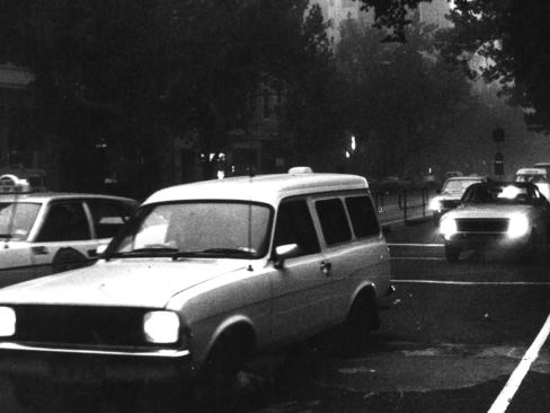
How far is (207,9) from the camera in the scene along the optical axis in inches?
1367

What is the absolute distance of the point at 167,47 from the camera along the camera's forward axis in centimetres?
2830

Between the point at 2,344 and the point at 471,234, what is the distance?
1339 centimetres

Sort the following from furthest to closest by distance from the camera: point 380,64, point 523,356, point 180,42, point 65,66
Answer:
1. point 380,64
2. point 180,42
3. point 65,66
4. point 523,356

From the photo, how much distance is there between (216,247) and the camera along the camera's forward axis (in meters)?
7.86

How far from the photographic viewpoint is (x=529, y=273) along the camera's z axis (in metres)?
17.2

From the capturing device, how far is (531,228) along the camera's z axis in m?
19.0

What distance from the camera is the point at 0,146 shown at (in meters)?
36.7

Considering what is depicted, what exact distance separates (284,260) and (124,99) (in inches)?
765

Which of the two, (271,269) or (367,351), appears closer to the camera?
(271,269)

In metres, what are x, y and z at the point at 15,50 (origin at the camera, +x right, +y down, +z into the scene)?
(-6.30, -3.78, 24.24)

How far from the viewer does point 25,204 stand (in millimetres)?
9822

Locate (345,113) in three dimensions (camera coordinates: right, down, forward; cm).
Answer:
(409, -540, 5790)

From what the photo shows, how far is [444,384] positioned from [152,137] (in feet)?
73.7

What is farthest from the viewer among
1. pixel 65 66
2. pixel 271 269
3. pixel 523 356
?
pixel 65 66

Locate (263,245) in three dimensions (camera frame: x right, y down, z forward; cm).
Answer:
(-9, 31, 793)

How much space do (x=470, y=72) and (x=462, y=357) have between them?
3419cm

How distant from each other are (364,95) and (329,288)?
2552 inches

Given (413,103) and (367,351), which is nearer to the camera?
(367,351)

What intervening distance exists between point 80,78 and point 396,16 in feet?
29.4

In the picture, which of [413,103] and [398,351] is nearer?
[398,351]

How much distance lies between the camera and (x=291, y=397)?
25.7 feet

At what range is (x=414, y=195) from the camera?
178 feet
